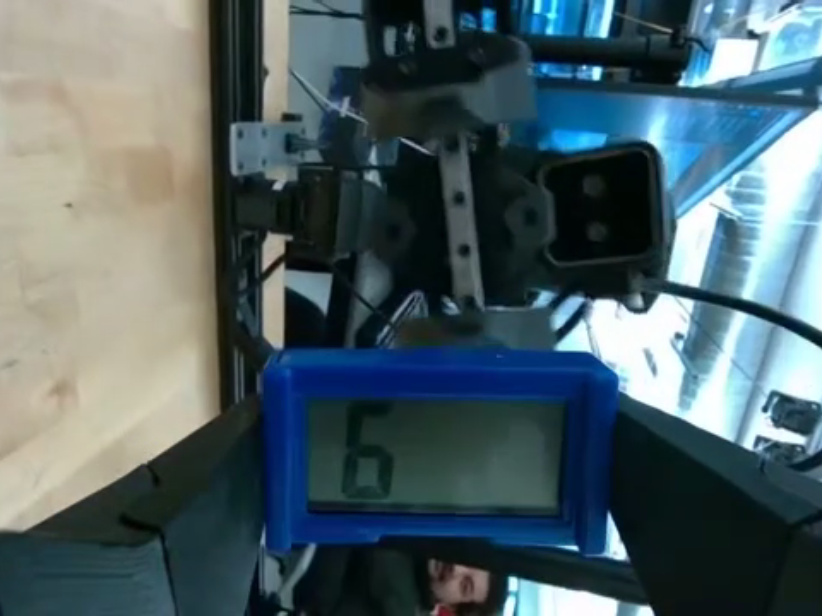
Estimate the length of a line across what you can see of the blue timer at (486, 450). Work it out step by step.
Physical size ≈ 5.8 cm
Edges: (265, 448), (609, 452)
Size in the image = √((609 - 265)² + (452 - 448)²) = 344 px
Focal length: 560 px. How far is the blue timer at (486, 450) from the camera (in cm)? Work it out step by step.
Depth = focal length · physical size / size in the image = 560 · 5.8 / 344 = 9.4 cm
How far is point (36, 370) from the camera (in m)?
0.374
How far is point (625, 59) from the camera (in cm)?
93.3
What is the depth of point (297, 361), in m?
0.098
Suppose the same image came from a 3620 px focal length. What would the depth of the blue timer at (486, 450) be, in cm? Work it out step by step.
Depth = focal length · physical size / size in the image = 3620 · 5.8 / 344 = 61.0 cm
